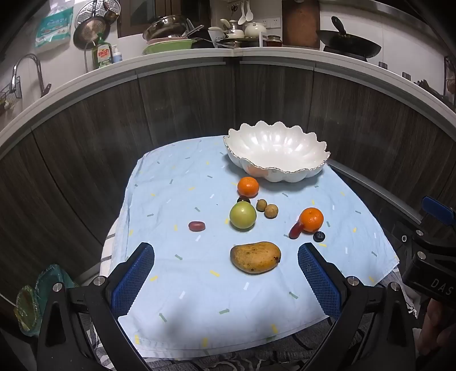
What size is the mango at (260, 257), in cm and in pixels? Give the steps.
Actual size ~ 7.4 cm
Edges: (231, 262), (281, 254)
Size in pixels = sqrt((281 - 231)**2 + (262 - 254)**2) = 51 px
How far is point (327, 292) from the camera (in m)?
0.067
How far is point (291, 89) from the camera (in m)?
0.533
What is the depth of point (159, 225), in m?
0.323
